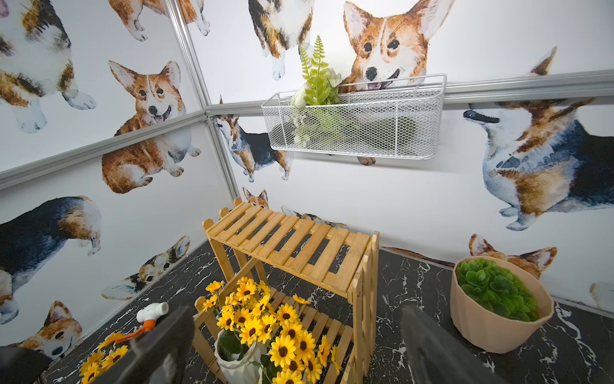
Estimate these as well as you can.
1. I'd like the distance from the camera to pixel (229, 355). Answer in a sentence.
Pixel (229, 355) has a depth from the camera of 2.5 in.
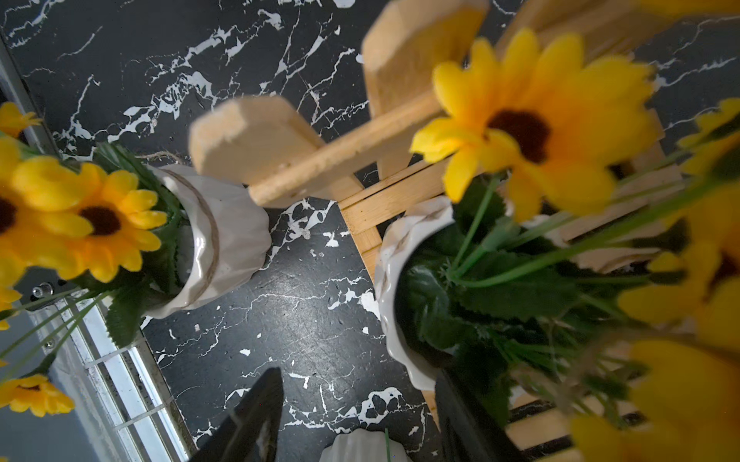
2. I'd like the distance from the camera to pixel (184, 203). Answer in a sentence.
Pixel (184, 203) has a depth from the camera of 5.5 in.
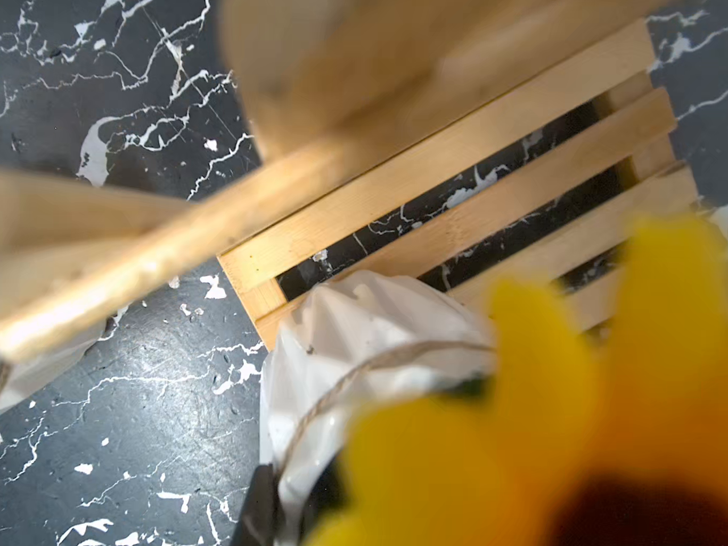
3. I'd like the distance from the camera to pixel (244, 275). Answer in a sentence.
Pixel (244, 275) has a depth from the camera of 6.2 in.
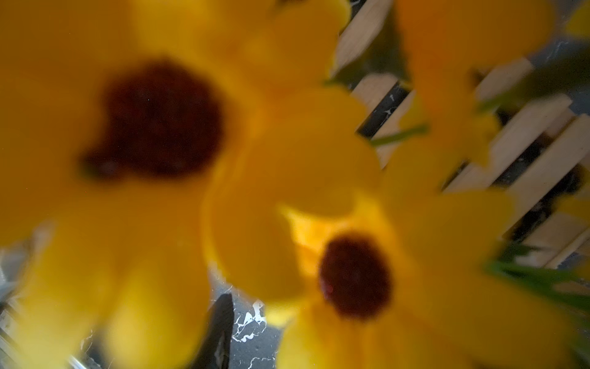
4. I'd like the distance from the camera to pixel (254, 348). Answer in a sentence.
Pixel (254, 348) has a depth from the camera of 7.3 in.
